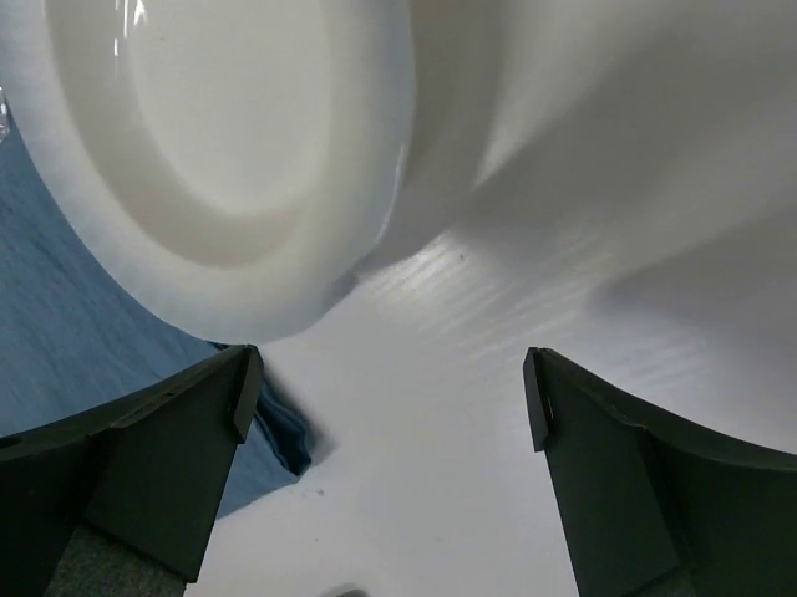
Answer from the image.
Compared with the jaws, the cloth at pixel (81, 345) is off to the left.
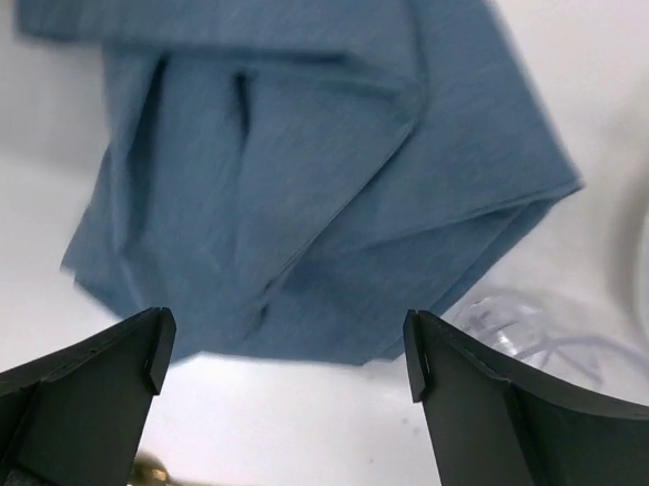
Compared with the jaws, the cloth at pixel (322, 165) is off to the right.
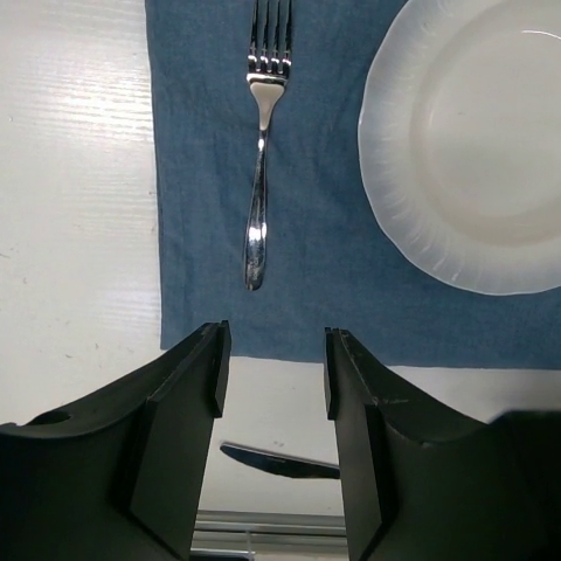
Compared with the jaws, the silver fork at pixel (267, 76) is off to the left.
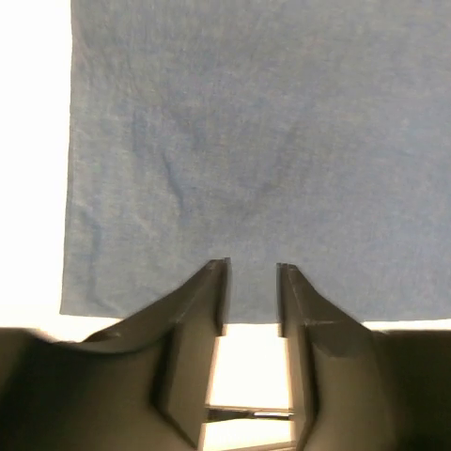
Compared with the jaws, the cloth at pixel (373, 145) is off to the right.
